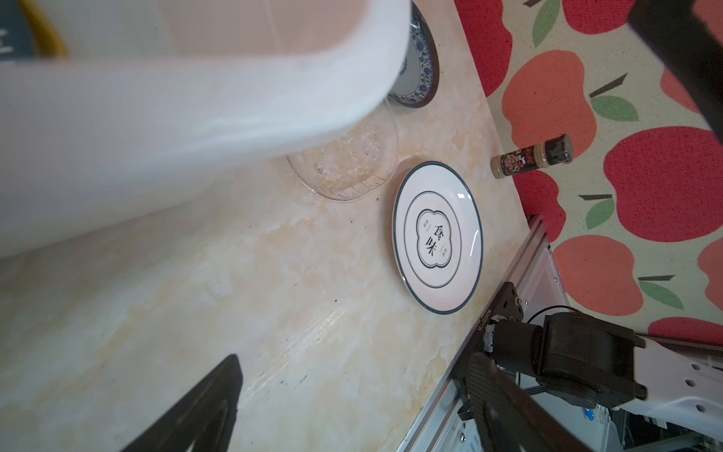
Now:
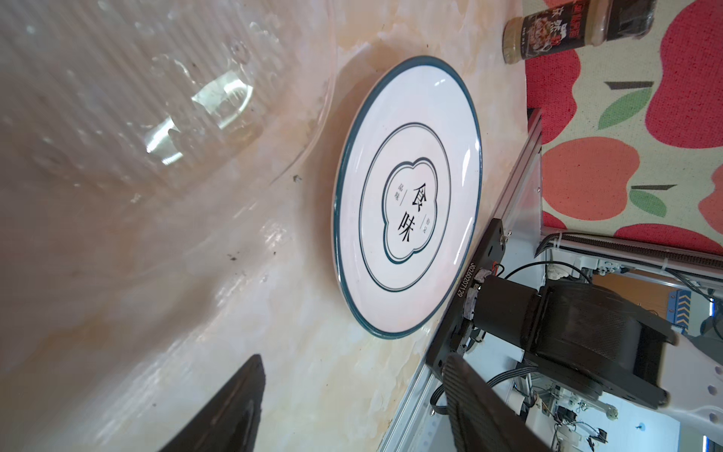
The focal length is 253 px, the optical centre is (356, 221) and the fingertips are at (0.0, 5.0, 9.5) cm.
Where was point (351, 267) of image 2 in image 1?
[400, 252]
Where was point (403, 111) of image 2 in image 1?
[427, 184]
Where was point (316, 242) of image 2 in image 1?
[383, 231]
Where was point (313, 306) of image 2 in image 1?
[378, 265]
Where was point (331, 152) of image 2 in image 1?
[392, 192]
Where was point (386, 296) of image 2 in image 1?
[420, 284]
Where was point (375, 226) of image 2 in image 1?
[412, 236]
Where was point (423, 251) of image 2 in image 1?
[443, 268]
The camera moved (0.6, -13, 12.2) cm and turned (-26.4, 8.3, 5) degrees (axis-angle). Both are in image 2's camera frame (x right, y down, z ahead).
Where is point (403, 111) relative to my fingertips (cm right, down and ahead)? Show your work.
Same point in image 1: (427, 184)
Lens distortion: small
Without the rotation = (427, 184) rotated by (26.4, -8.3, -5) degrees = (389, 43)
Disparity in y = 43 - 111 = -68 px
Pixels from centre = 43 - 221 = -178 px
Depth = (focal length × move down - pixels from centre × move ahead) / disparity = (253 × (-13) - (-178) × 12.2) / (-68) = (-3289 - (-2171.6)) / (-68) = -1117.4 / (-68) = 16.4 cm
Right of the camera ≈ 3.1 cm
Down from the camera ≈ -6.7 cm
From the fingertips = (right, down, depth) - fingertips = (3.1, -6.7, 16.4) - (0.0, 5.0, 9.5) = (3.1, -11.7, 6.9) cm
Between the fingers? no
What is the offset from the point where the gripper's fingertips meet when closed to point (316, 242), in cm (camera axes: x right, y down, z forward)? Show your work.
Same point in image 1: (383, 231)
Lens distortion: small
Without the rotation = (383, 231) rotated by (26.4, -8.3, -5) degrees = (342, 107)
Disparity in y = 107 - 242 = -135 px
Pixels from centre = 107 - 221 = -114 px
Depth = (focal length × move down - pixels from centre × move ahead) / disparity = (253 × (-13) - (-114) × 12.2) / (-135) = (-3289 - (-1390.8)) / (-135) = -1898.2 / (-135) = 14.1 cm
Right of the camera = (x - centre x) × depth / focal length = (316 - 356) × 14.1 / 253 = -2.2 cm
Down from the camera = (y - centre y) × depth / focal length = (242 - 221) × 14.1 / 253 = 1.2 cm
From the fingertips = (right, down, depth) - fingertips = (-2.2, 1.2, 14.1) - (0.0, 5.0, 9.5) = (-2.2, -3.8, 4.6) cm
Between the fingers? no
